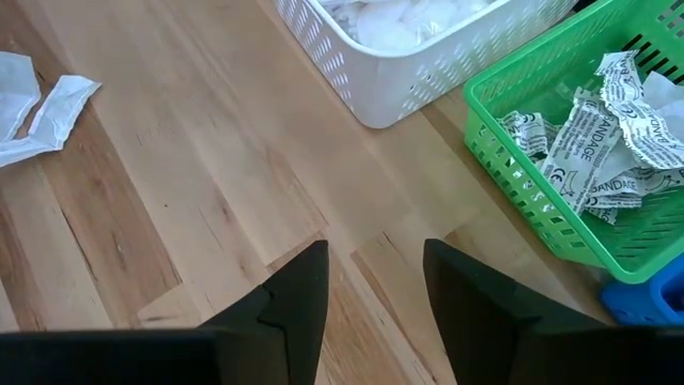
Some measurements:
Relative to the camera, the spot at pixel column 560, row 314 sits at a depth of 0.061 meters.
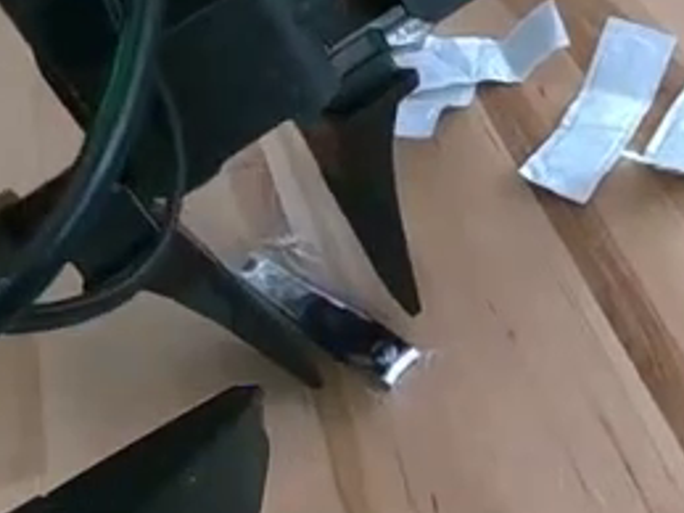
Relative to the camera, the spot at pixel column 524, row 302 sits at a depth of 0.282 meters.
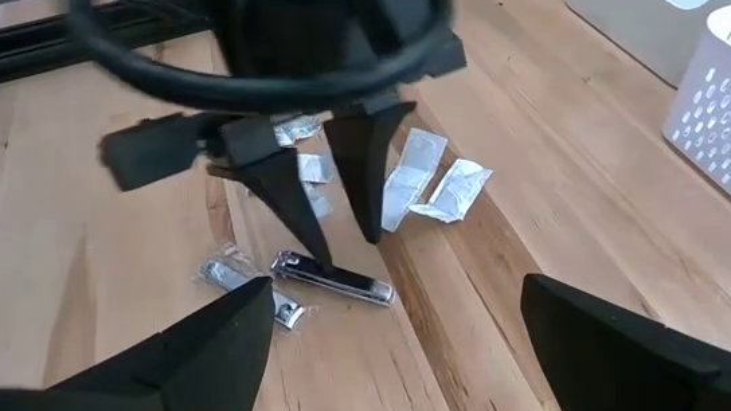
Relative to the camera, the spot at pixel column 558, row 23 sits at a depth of 0.430 meters.
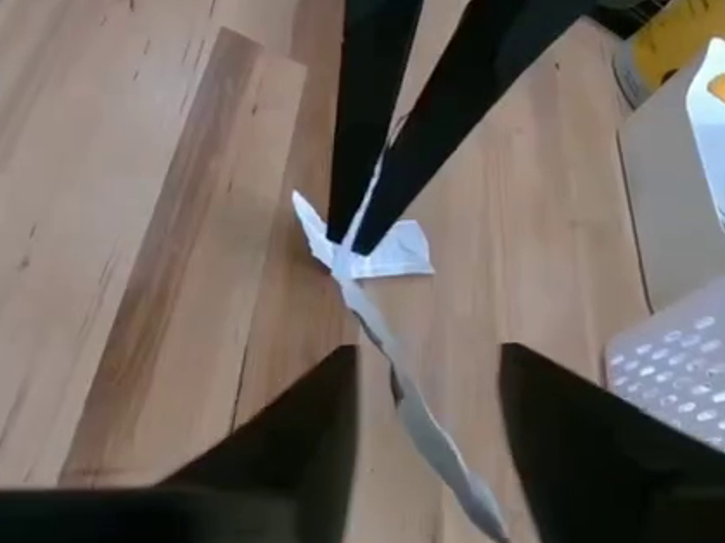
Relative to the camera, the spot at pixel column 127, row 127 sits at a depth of 0.219 meters.
